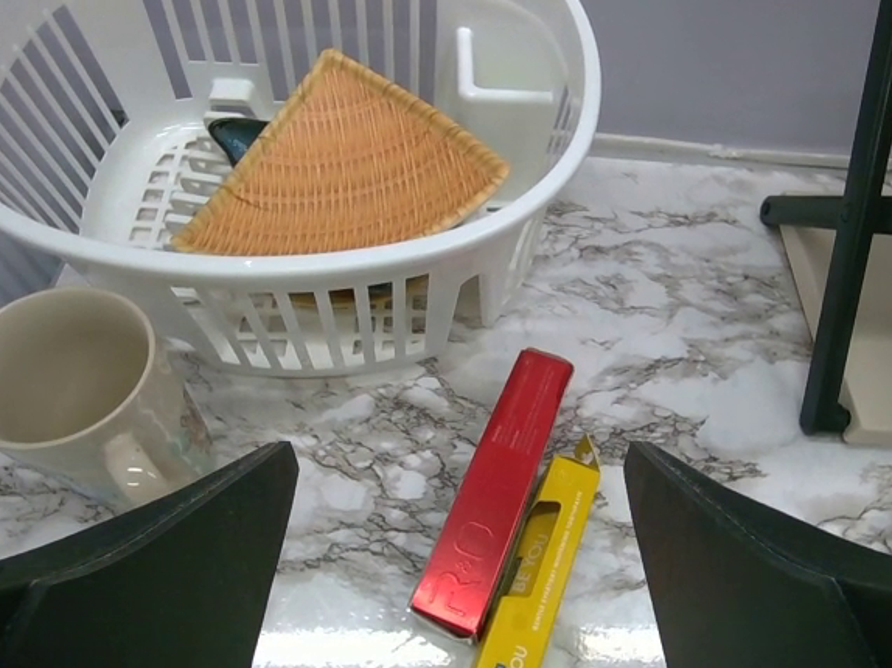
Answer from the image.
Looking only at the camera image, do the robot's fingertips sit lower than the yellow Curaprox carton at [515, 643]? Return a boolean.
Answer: False
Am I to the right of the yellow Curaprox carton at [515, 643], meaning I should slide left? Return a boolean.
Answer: False
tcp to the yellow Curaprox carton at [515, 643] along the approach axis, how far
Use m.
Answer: 0.023 metres
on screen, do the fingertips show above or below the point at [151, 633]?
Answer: Above
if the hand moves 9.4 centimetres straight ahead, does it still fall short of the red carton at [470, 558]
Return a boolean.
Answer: False
